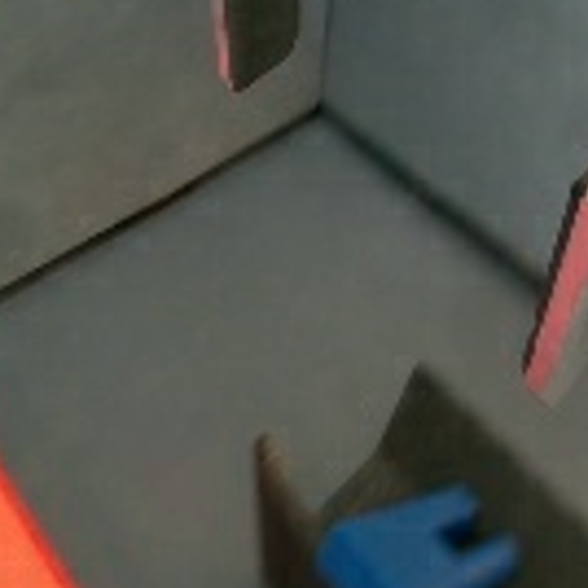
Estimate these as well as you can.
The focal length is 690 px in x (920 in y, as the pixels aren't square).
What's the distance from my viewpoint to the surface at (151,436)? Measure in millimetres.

That's 360 millimetres.

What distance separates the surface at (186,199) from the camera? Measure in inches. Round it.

I'd say 19 inches.

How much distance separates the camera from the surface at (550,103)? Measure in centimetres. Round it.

Approximately 43 centimetres.

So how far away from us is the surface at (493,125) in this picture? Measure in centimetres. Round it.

I'd say 45 centimetres.

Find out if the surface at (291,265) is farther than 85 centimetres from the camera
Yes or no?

No.

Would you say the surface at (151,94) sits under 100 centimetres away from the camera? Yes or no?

Yes.

